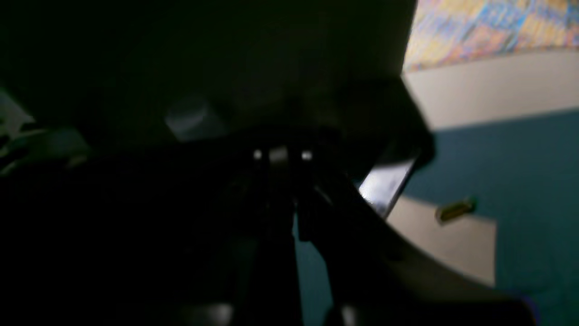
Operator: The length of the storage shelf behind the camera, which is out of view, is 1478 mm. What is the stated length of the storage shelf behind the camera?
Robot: The stated length of the storage shelf is 1478 mm.
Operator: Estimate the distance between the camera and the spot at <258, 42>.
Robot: 0.390 m
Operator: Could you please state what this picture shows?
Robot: The picture shows a dim, blurred view dominated by black shapes, with a teal surface, pale areas and a colourful patterned area towards the right.
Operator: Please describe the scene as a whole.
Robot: The scene is poorly lit and blurred, and large black shapes cover most of the left and centre. On the right there is a teal surface with pale areas, one of which has a small yellowish and dark object near it. A multicoloured patterned area is visible in the upper right corner.
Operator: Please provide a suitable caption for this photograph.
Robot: A dark, blurry close-up from a gripper-mounted camera shows black shapes in front of a teal surface.
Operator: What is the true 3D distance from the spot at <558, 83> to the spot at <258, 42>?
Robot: 0.505 m
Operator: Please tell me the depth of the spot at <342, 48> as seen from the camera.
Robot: 0.425 m
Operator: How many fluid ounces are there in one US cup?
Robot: Eight US fluid ounces.
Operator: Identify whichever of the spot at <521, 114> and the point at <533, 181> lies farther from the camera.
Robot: The spot at <521, 114>
